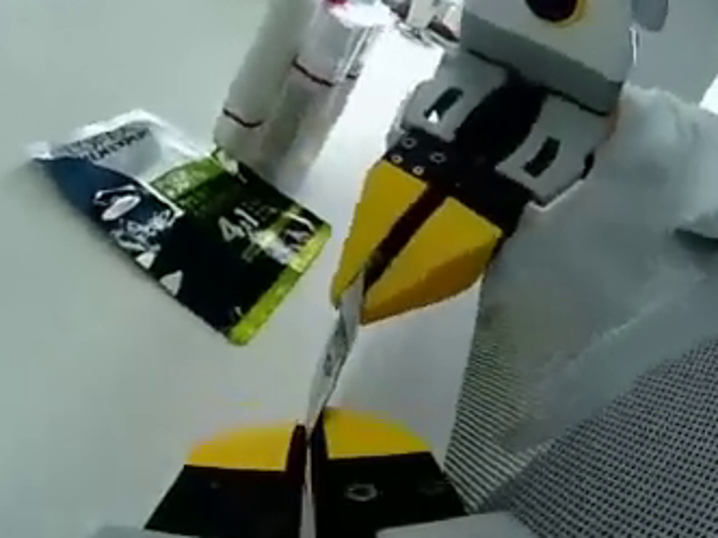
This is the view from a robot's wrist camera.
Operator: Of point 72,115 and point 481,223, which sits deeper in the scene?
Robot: point 72,115
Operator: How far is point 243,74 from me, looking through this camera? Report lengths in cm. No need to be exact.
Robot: 26
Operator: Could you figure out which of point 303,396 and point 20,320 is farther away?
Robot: point 303,396
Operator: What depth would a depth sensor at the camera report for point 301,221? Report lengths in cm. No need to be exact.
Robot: 28
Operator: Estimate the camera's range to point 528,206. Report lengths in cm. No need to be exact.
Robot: 15
